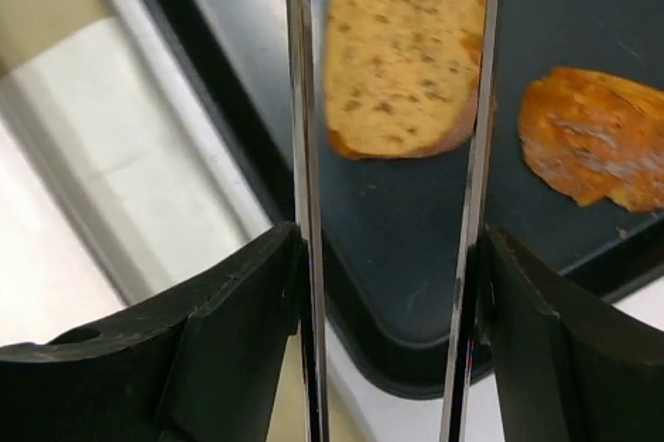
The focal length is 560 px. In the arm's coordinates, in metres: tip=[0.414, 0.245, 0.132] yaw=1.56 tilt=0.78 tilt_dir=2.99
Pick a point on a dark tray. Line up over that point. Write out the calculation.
Dark tray: at (611, 0)
Spot straight below the gripper: (367, 183)
Offset right in the image: about 0.116 m
Offset up in the image: about 0.086 m
Image right, in the arm's axes = (cos(yaw), sin(yaw)) = (cos(1.56), sin(1.56)) = (0.011, 1.000)
Image up, in the arm's axes = (-sin(yaw), cos(yaw)) = (-1.000, 0.011)
Move = offset right * image right + offset up * image up = 0.116 * (0.011, 1.000) + 0.086 * (-1.000, 0.011) = (-0.085, 0.117) m
Target = tip + move = (0.414, 0.245) + (-0.085, 0.117) = (0.329, 0.362) m
Distance to move = sqrt((-0.085)^2 + 0.117^2) = 0.145 m
Already lined up (within 0.02 m)? 0.145 >= 0.02, so no
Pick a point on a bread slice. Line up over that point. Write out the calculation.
Bread slice: at (399, 21)
Spot straight below the gripper: (367, 183)
Offset right in the image: about 0.012 m
Offset up in the image: about 0.070 m
Image right, in the arm's axes = (cos(yaw), sin(yaw)) = (cos(1.56), sin(1.56)) = (0.011, 1.000)
Image up, in the arm's axes = (-sin(yaw), cos(yaw)) = (-1.000, 0.011)
Move = offset right * image right + offset up * image up = 0.012 * (0.011, 1.000) + 0.070 * (-1.000, 0.011) = (-0.070, 0.013) m
Target = tip + move = (0.414, 0.245) + (-0.070, 0.013) = (0.344, 0.258) m
Distance to move = sqrt((-0.070)^2 + 0.013^2) = 0.071 m
Already lined up (within 0.02 m)? 0.071 >= 0.02, so no
